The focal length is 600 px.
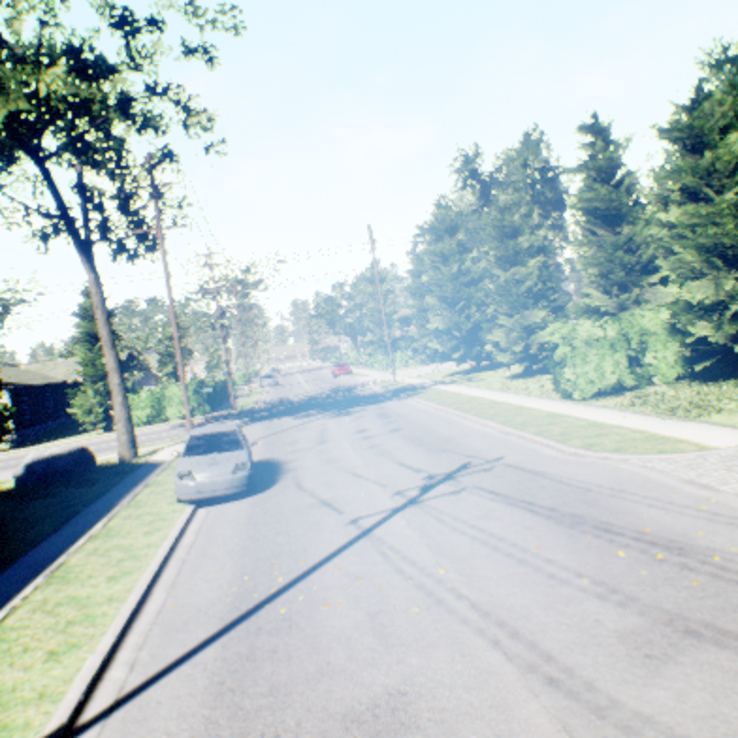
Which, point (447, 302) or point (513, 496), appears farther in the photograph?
point (447, 302)

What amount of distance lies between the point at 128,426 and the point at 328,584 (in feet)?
67.0

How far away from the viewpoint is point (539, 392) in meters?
25.7

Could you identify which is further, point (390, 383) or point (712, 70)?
point (712, 70)

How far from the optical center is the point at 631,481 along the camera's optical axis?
11092mm

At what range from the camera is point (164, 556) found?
37.6ft

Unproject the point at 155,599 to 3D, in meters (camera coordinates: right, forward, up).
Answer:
(-3.25, 9.69, -3.47)

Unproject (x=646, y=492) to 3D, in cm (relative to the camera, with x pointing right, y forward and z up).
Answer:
(472, 1032, -205)

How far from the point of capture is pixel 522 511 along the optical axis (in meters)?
10.5

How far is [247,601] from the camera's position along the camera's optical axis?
891cm

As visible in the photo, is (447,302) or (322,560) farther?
(447,302)

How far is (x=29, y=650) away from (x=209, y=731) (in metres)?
3.77

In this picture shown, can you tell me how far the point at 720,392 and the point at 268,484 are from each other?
13.6 metres

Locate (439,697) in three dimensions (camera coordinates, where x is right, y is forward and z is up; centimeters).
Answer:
(66, 581, -297)

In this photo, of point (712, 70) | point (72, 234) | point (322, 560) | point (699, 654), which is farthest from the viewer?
point (712, 70)

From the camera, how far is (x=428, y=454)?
16.8 m

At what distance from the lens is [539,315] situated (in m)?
30.9

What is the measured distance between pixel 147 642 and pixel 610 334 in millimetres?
17658

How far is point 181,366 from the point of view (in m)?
23.5

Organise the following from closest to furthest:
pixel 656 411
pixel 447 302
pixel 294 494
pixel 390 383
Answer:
1. pixel 294 494
2. pixel 656 411
3. pixel 447 302
4. pixel 390 383

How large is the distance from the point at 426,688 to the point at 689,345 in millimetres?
17757

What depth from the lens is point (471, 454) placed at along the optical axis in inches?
624

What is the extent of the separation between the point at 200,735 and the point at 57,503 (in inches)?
624
